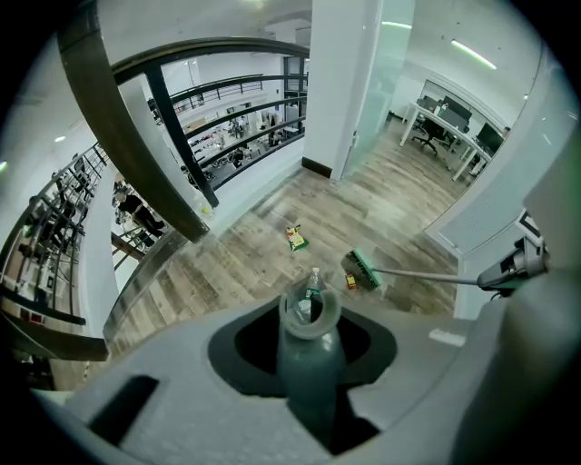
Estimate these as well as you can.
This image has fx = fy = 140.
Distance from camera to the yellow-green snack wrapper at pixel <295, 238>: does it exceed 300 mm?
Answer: Yes
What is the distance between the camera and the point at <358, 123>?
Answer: Close to 754 mm.
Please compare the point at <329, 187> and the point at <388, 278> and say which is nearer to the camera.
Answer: The point at <388, 278> is closest.
